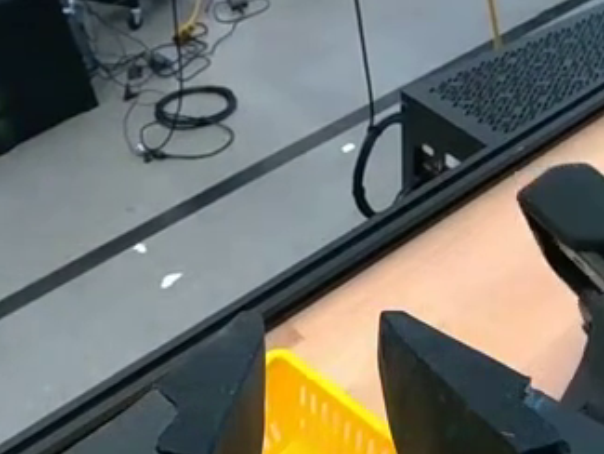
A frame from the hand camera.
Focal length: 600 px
Find the distance between the spot at pixel x=476, y=229 and the spot at pixel x=268, y=417.
Options: 38 inches | 23 inches | 13 inches | 8 inches
8 inches
Can you see whether the spot at pixel x=365, y=324 or the spot at pixel x=164, y=32 is farther from the camera?
Options: the spot at pixel x=164, y=32 | the spot at pixel x=365, y=324
the spot at pixel x=164, y=32
Taking 36 inches as the threshold, is the spot at pixel x=417, y=265 beyond it from the camera?
Options: Yes | No
No
How far off is the spot at pixel x=77, y=337 from whoever took this picture?
Options: 28 inches | 115 inches | 57 inches | 14 inches
57 inches
Compared with the spot at pixel x=249, y=147, is the spot at pixel x=476, y=229 farther from the camera?
Options: Yes | No
No
distance camera the spot at pixel x=268, y=417
Options: 22 inches | 12 inches
12 inches
Can you estimate how far the spot at pixel x=249, y=147 is from the spot at pixel x=164, y=32?
Options: 42 inches | 77 inches
42 inches
